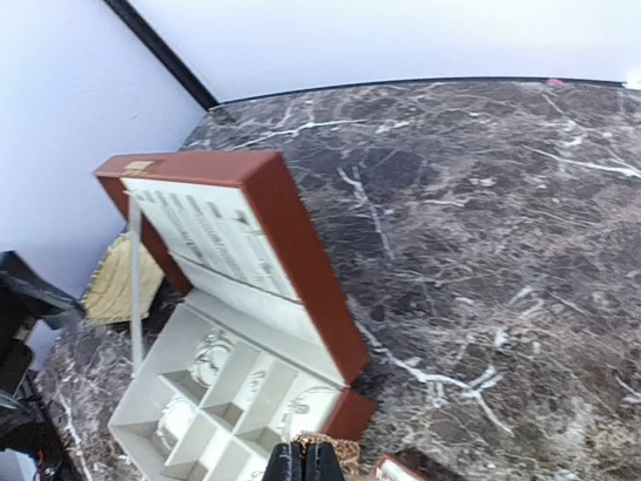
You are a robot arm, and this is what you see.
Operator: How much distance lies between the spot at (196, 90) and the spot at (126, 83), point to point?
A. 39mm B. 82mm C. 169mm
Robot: C. 169mm
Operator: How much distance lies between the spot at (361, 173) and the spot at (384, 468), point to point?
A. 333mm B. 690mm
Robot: A. 333mm
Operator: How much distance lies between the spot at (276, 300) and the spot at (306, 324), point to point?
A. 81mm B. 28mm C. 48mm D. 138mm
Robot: B. 28mm
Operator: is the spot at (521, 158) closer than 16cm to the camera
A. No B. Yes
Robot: A. No
